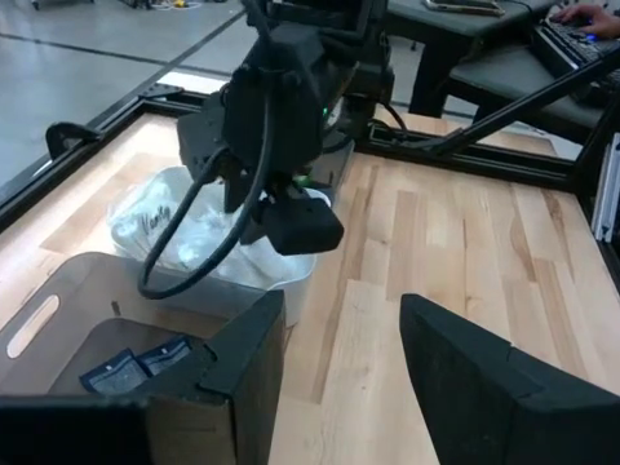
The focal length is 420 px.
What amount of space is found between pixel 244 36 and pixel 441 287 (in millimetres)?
3789

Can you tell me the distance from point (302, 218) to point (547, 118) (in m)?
0.657

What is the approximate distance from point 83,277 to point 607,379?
0.504m

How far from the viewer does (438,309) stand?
0.094 m

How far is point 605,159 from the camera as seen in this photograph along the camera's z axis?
0.594 m

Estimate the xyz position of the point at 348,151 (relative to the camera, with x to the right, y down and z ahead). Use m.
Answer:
(0.057, -0.120, 0.626)

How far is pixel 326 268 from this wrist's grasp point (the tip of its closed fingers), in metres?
0.379

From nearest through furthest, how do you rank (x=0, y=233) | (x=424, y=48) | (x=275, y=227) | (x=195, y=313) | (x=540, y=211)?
1. (x=275, y=227)
2. (x=195, y=313)
3. (x=0, y=233)
4. (x=540, y=211)
5. (x=424, y=48)

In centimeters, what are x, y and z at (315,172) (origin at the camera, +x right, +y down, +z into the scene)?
(0.8, -8.6, 60.2)

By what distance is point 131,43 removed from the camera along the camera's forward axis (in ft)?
11.194

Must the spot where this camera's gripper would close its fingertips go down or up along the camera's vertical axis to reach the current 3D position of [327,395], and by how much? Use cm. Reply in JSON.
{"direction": "down", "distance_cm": 12.5}

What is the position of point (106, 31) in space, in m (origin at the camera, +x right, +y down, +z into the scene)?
(-1.753, -1.730, 3.572)

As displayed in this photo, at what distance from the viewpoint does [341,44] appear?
0.860ft

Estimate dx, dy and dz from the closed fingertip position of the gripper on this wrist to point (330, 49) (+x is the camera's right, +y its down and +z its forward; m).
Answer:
(0.003, -0.133, 0.149)

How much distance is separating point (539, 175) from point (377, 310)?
15.58 inches

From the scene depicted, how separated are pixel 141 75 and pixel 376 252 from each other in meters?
3.047

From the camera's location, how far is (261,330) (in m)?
0.081

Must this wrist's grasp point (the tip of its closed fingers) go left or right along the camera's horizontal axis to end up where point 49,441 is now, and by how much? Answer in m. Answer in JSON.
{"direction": "left", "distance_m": 0.032}

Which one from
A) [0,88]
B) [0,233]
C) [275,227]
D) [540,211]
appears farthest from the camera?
[0,88]

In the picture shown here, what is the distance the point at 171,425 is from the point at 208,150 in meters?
0.285

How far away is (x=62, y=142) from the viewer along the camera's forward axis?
0.605 m

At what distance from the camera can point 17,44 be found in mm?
3247

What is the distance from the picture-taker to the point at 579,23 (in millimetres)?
1064

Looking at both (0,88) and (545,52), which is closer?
(545,52)

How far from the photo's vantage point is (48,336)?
0.338 m

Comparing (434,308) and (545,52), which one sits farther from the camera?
(545,52)
